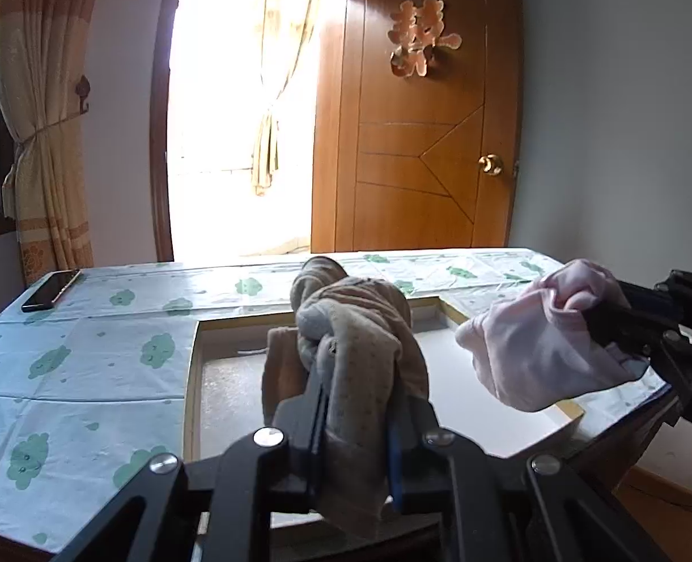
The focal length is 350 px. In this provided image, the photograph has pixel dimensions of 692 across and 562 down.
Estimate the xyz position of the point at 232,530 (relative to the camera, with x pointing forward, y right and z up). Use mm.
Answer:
(48, -21, -45)

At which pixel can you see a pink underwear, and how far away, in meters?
(530,349), 0.126 meters

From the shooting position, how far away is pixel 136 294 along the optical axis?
0.464 metres

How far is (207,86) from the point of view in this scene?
2.295 m

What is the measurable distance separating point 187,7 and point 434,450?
305.0 centimetres

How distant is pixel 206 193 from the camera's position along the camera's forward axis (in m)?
2.636

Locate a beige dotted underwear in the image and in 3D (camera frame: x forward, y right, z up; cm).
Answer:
[360, 344], at (9.8, 0.4, -1.8)

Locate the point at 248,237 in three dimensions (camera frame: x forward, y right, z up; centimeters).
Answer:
(299.6, -87.2, 38.7)

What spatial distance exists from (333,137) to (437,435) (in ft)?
5.047

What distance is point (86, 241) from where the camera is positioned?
0.857 meters

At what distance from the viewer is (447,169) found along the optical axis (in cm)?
106.4

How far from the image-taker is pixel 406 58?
103.8 cm

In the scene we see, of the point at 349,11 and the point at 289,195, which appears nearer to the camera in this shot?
the point at 349,11

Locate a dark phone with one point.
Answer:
(51, 290)

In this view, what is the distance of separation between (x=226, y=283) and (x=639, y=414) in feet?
1.905

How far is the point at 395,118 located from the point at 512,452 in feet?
3.893

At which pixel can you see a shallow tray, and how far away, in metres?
(191, 383), 0.266 metres

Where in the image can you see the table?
(54, 349)

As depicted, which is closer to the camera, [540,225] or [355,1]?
[540,225]

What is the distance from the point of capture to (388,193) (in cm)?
127.4

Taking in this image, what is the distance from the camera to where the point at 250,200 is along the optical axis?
2.895 metres
